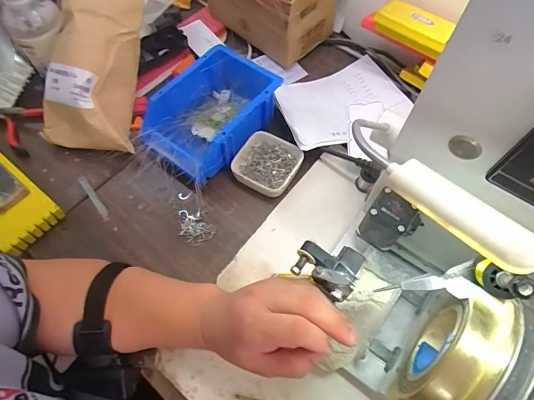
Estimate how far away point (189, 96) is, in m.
0.472
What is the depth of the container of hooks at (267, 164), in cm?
50.5
